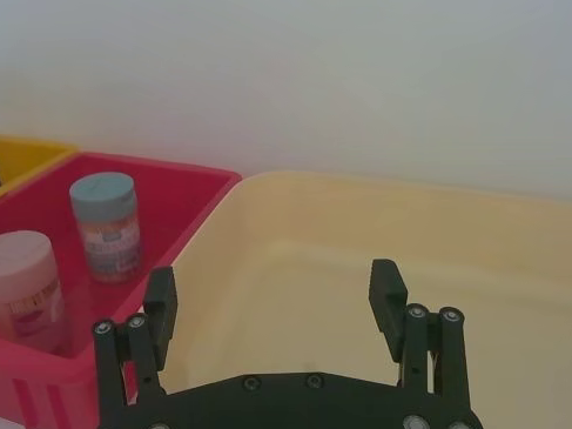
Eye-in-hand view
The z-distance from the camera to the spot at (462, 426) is 10.8 cm.
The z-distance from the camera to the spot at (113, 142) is 48.1 cm.
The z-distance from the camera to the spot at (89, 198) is 33.3 cm.
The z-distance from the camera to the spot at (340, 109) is 40.0 cm.
